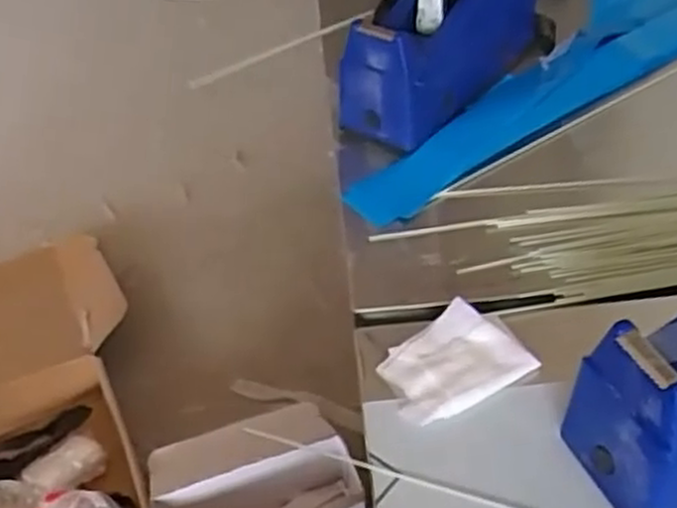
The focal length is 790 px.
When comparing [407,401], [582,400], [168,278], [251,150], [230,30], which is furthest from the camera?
[230,30]

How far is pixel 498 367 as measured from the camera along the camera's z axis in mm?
458

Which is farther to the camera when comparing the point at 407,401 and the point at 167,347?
the point at 167,347

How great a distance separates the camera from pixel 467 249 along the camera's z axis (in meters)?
0.540

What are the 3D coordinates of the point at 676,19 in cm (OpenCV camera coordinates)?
(30.2, -21.0, 71.2)

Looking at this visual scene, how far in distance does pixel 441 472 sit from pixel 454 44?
331 millimetres

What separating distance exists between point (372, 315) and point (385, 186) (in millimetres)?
124

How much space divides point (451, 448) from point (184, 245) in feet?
2.898

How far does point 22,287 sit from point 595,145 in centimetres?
87.7

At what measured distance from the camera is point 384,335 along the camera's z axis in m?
0.489

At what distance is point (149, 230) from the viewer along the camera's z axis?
127.4 centimetres

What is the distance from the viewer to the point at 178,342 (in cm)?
108.5

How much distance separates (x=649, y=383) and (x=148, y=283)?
3.019 ft

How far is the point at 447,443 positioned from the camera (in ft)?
1.405

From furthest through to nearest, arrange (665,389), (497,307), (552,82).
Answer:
(552,82), (497,307), (665,389)

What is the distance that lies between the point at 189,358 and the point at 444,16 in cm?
62.6

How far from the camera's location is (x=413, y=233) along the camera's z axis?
0.554m

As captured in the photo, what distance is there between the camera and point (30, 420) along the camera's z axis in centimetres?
98.6

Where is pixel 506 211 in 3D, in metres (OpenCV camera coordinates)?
(0.118, -0.030, 0.563)

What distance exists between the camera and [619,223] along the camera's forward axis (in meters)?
0.541

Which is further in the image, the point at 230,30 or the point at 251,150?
the point at 230,30

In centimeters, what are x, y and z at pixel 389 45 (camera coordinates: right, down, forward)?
(3.6, -14.7, 56.0)
